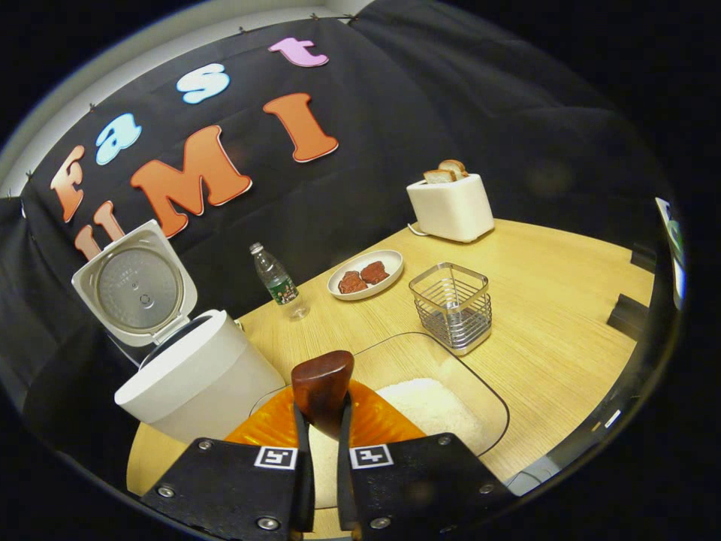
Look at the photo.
**How far off is the open rice cooker at <198, 376> from whoever took this picture in centimeters? No need to be exact.**
19cm

**Length of the straight line joining the open rice cooker at <198, 376> and the spot at <254, 222> in centimeters? No need to be exact.**
61cm

**Need depth of the spot at <379, 446> from the camera. (in centimeters) No need to be exact.**
7cm

**Tell me which of the spot at <254, 222> and the spot at <148, 288> is more distant from the lens.**
the spot at <254, 222>

**Depth estimate for the spot at <244, 347>, please. (in centimeters) No need to be exact.**
25cm

